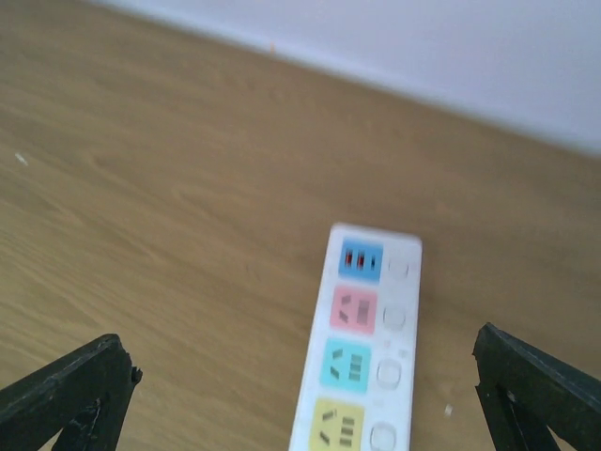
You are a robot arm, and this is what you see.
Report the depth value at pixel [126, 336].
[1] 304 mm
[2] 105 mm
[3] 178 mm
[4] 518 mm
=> [1] 304 mm
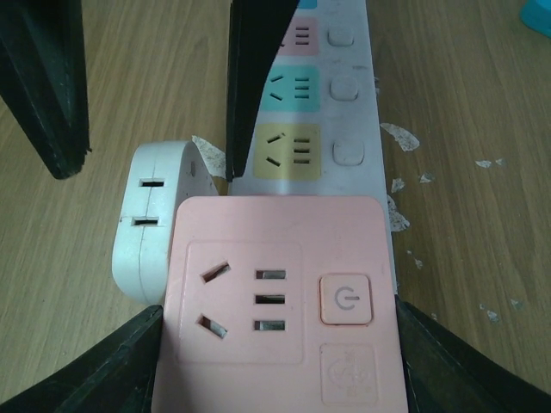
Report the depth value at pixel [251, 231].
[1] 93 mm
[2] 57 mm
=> [1] 93 mm
